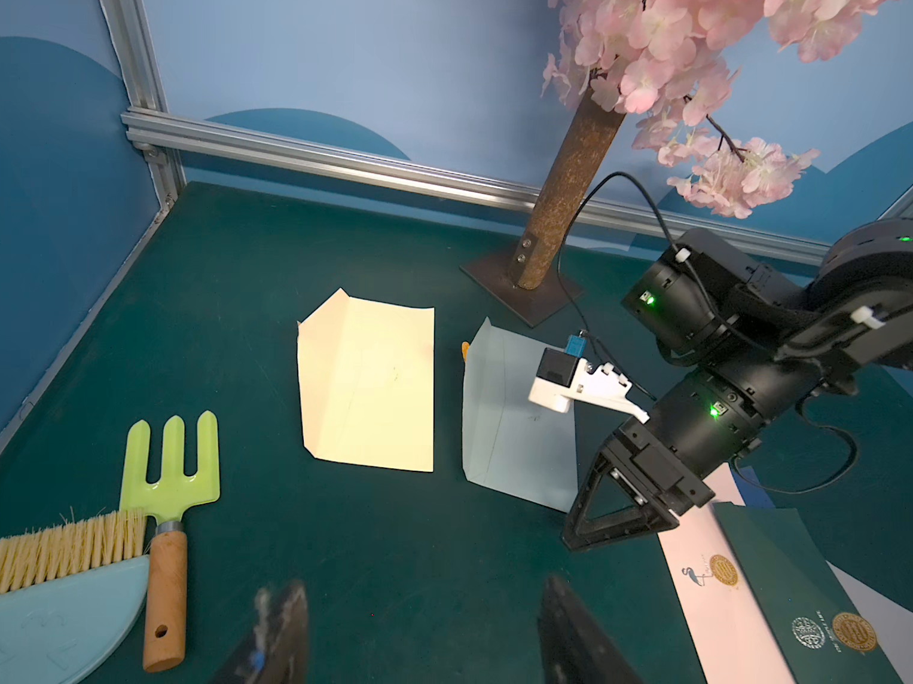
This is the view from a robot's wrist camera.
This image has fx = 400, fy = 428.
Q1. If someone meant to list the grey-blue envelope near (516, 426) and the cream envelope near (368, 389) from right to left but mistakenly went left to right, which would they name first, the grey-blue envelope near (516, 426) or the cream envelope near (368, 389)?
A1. the cream envelope

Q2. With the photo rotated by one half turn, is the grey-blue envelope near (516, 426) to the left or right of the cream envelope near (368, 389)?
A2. left

